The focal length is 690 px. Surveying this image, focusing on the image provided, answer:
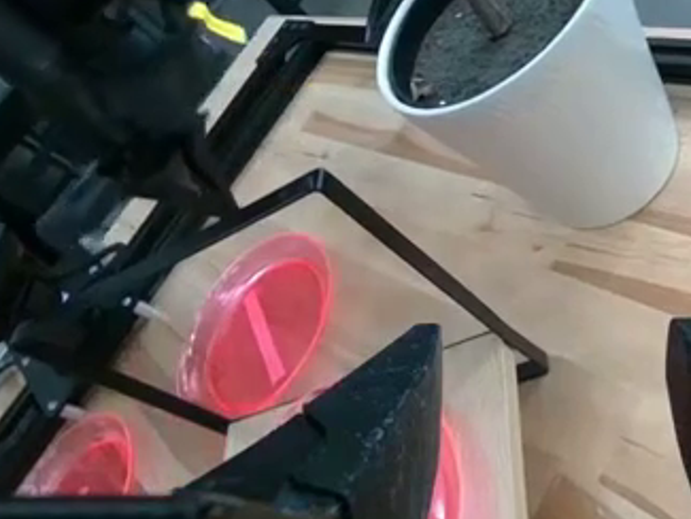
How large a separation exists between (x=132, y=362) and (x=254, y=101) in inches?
11.07

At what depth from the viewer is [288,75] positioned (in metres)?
0.73

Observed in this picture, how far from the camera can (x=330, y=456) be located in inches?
2.62

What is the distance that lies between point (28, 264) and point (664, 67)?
552mm

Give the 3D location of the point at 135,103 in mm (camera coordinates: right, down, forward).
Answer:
(-128, -98, 462)

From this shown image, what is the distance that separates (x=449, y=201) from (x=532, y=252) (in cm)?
9.3

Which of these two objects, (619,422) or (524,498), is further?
(619,422)

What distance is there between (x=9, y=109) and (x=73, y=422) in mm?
448

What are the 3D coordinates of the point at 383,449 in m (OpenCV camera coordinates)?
(0.004, 0.019, 0.070)

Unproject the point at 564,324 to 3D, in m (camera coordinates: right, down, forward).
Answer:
(0.121, 0.036, 0.366)

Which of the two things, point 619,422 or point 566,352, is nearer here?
point 619,422

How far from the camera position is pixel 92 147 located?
47.8 centimetres

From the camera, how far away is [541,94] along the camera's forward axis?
284 mm

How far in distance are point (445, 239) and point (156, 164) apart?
197mm

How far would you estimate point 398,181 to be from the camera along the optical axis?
534 mm

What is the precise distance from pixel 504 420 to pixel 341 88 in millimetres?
438

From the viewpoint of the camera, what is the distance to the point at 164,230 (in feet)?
2.40

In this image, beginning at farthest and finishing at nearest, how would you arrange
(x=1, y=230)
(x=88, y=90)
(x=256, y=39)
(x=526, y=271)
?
(x=256, y=39)
(x=1, y=230)
(x=88, y=90)
(x=526, y=271)

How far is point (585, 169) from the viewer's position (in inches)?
13.00

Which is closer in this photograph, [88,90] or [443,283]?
[443,283]

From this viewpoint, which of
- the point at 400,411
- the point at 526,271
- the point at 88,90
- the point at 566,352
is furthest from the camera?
the point at 88,90

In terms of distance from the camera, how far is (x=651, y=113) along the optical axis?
0.33 m

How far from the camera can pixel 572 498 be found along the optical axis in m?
0.32
